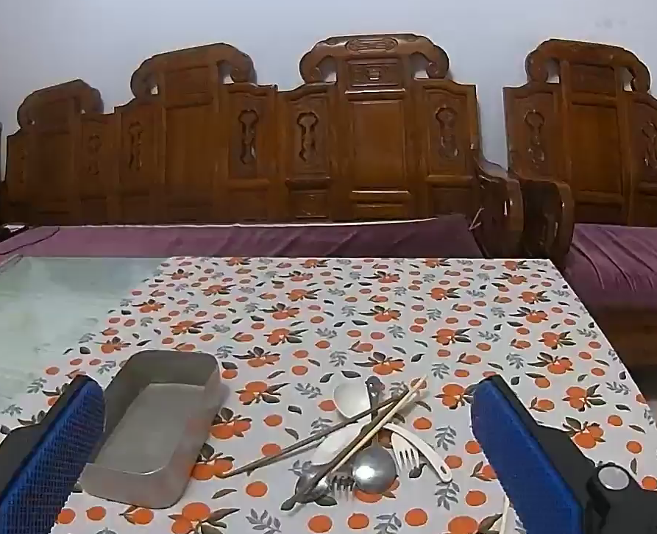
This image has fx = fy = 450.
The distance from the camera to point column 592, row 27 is 4.2 feet.
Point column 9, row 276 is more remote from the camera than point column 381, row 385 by 1.4 feet.
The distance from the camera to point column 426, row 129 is 4.9 feet.
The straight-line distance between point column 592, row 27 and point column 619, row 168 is 1.7 feet.
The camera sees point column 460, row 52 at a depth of 4.7 feet.
